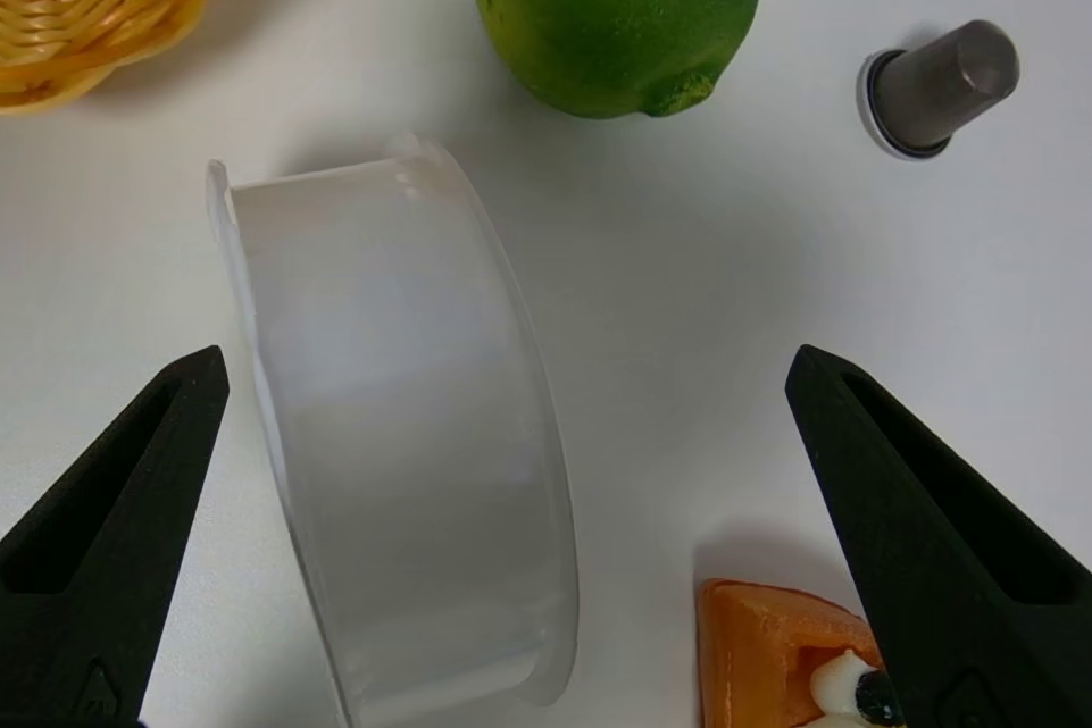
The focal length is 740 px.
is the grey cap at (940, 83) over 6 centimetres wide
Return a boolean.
False
